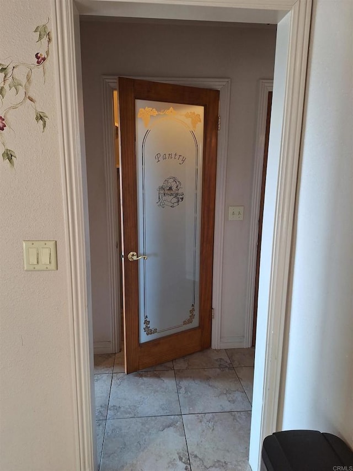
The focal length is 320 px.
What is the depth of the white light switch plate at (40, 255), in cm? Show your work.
Edges: (23, 255), (57, 255)
Actual size ≈ 13.1 cm
Apparent size = 57 − 23 = 34 px
Depth = focal length × actual size ÷ apparent size = 320 × 13.1 ÷ 34 = 123.3 cm
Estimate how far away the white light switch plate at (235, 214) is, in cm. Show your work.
Edges: (228, 213), (243, 213)
Actual size ≈ 12.3 cm
Apparent size = 243 − 228 = 15 px
Depth = focal length × actual size ÷ apparent size = 320 × 12.3 ÷ 15 = 262.4 cm
